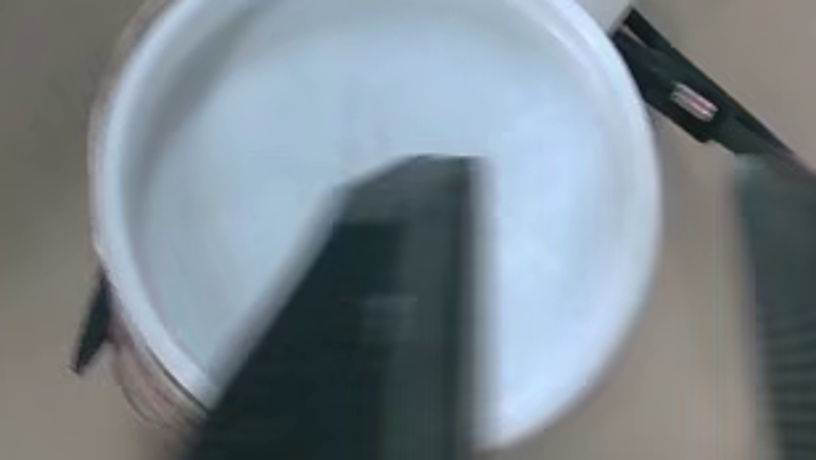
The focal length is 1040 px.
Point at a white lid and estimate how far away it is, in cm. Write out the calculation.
Position in the image: (334, 51)
Edge pixels: (98, 130), (659, 217)
Apparent span = √((659 - 98)² + (217 - 130)²) = 568 px
Real span ≈ 6.9 cm
Distance from the camera = focal length · real span / apparent span = 1040 · 6.9 / 568 = 12.6 cm
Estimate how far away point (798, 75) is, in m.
0.332
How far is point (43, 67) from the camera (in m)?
0.256
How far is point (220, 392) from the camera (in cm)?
7.1
